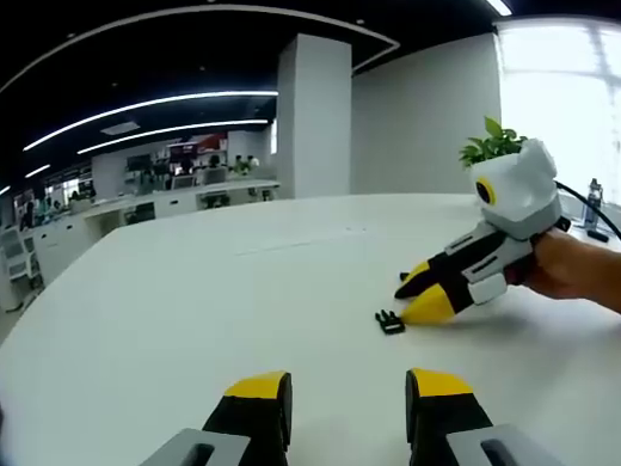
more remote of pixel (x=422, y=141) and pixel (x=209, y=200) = pixel (x=209, y=200)
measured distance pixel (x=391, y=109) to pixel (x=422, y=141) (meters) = 0.79
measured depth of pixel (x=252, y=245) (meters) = 0.43
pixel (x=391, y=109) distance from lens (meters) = 3.19
